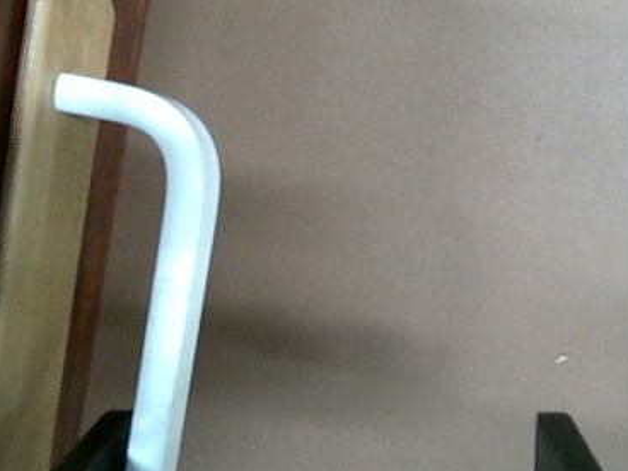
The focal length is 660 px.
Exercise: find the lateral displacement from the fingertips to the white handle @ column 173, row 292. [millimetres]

30 left

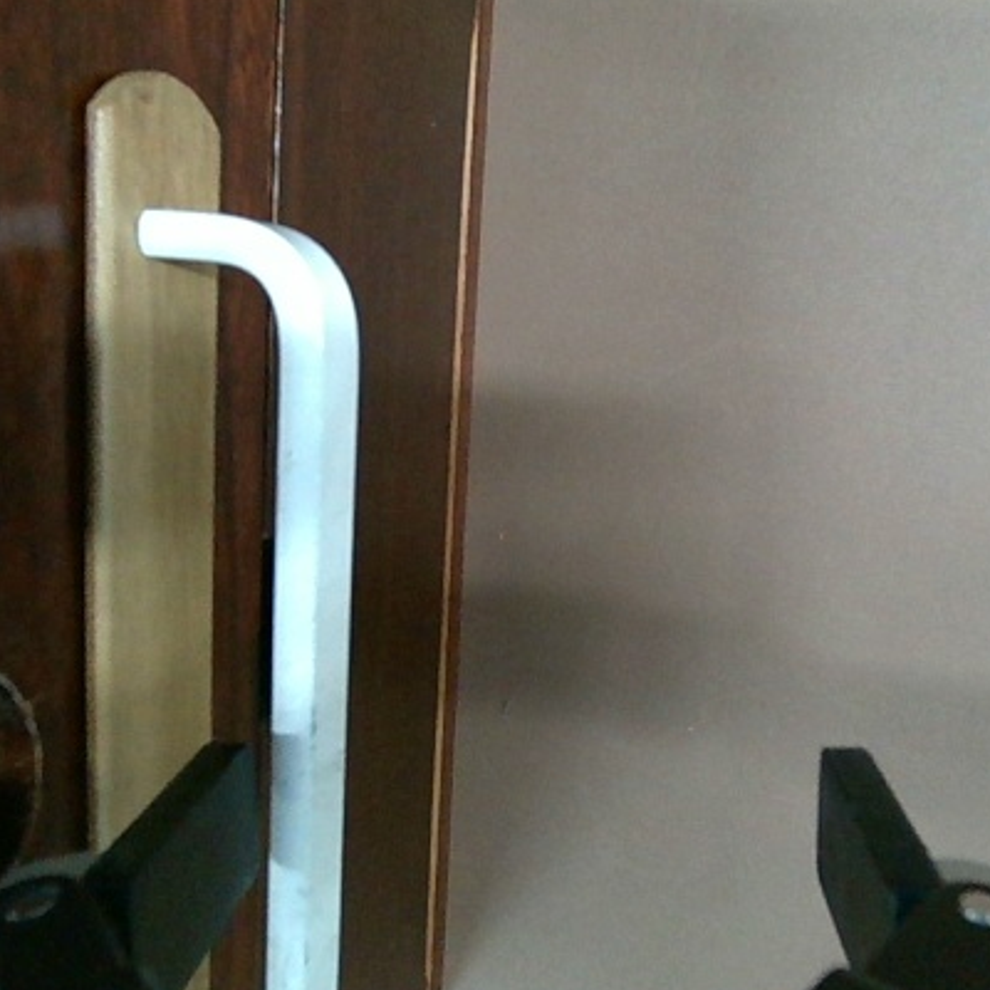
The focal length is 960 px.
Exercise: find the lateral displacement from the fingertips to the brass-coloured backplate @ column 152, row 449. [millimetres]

61 left

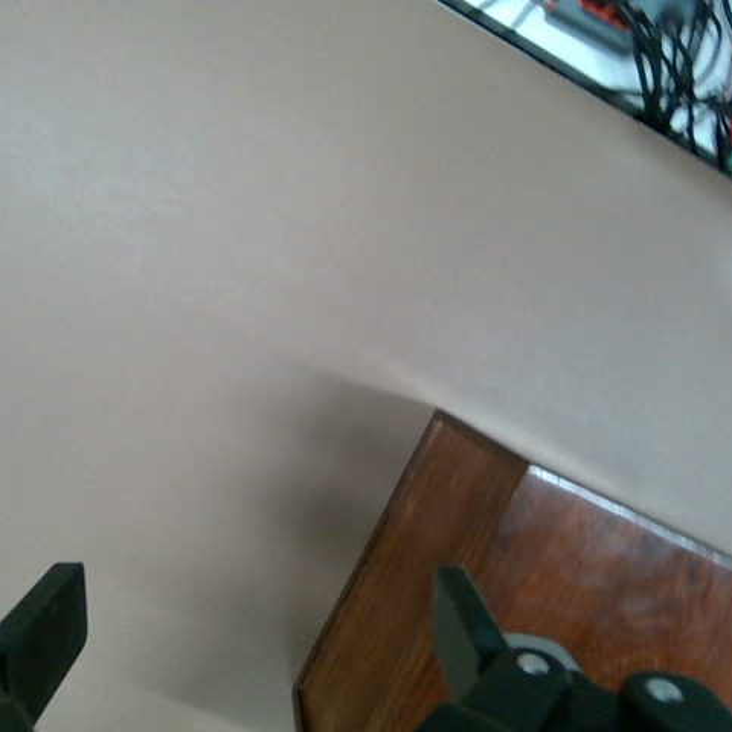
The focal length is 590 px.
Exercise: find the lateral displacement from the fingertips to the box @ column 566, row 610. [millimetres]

205 right

